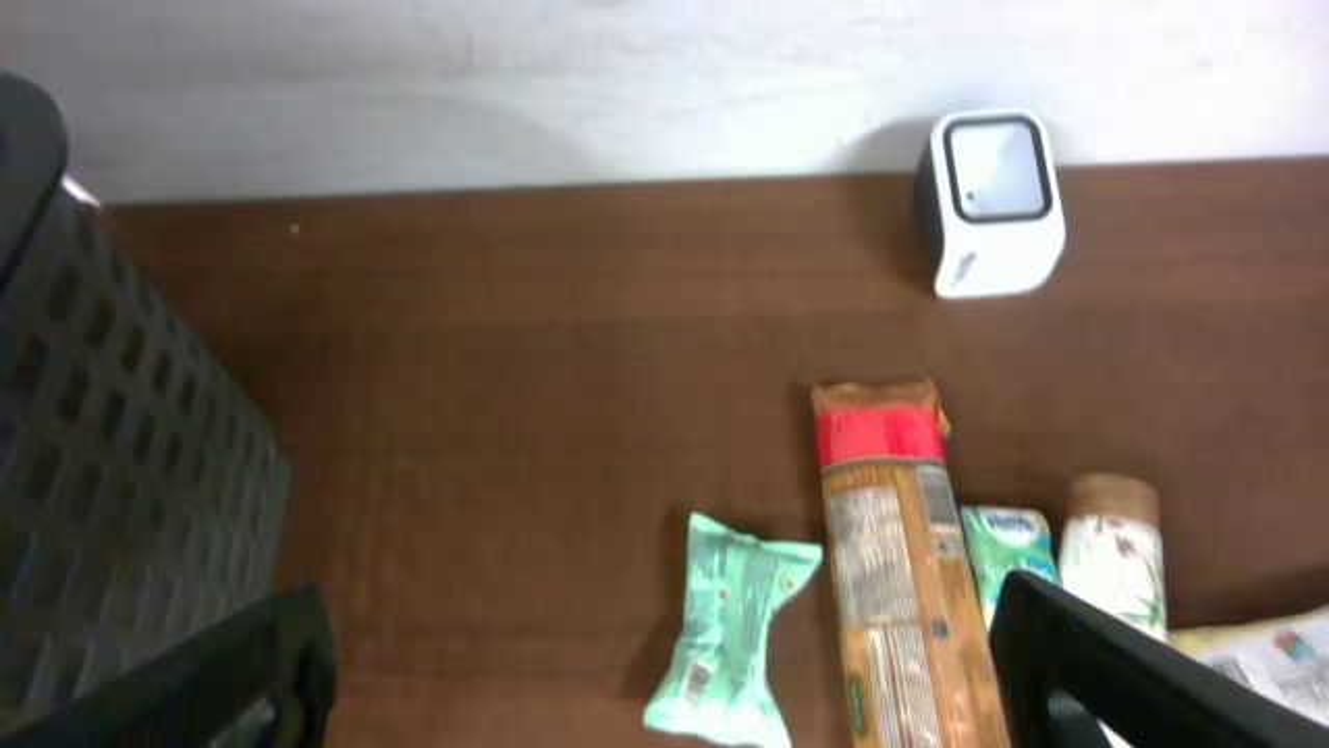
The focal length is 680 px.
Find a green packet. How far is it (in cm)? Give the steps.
Pixel: (1008, 537)
Edge pixels: (973, 567), (1049, 552)
Span in the image = √((1049 − 973)² + (567 − 552)²) = 77 px
Actual span ≈ 4.7 cm
Depth = focal length × actual span ÷ span in the image = 680 × 4.7 ÷ 77 = 41.5 cm
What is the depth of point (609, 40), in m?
0.504
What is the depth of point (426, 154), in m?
0.603
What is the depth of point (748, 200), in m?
0.607
